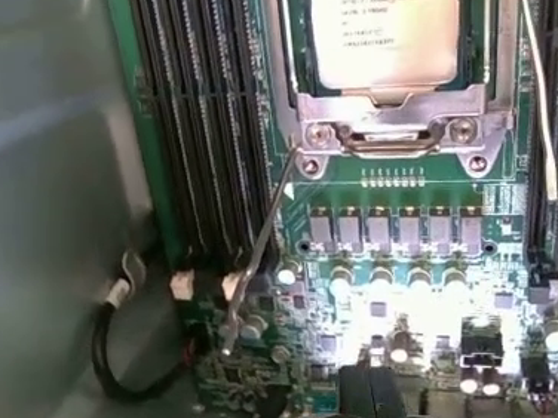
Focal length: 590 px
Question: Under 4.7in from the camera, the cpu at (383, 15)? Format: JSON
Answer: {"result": false}

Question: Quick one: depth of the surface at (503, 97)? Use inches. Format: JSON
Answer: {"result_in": 7.0}

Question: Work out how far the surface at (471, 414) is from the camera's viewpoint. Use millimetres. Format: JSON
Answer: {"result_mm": 221}

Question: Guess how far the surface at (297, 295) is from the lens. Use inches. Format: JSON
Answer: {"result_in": 9.1}

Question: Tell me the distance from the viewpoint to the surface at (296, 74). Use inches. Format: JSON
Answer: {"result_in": 7.5}

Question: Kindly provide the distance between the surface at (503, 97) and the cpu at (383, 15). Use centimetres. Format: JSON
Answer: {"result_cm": 4.5}

